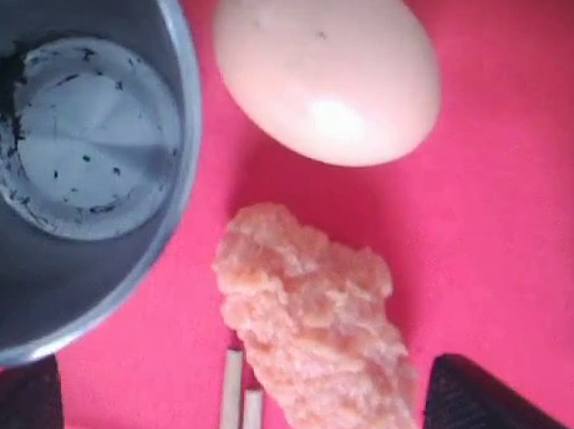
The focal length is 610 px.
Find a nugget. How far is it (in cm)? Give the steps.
Location: (316, 332)
Opposite edges: (245, 357), (390, 321)
Size in pixels = √((390 − 245)² + (357 − 321)²) = 149 px
Physical size ≈ 3.7 cm
Depth = focal length × physical size ÷ size in pixels = 610 × 3.7 ÷ 149 = 15.1 cm
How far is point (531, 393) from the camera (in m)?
0.171
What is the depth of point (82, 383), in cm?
17.2
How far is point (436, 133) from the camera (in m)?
0.166
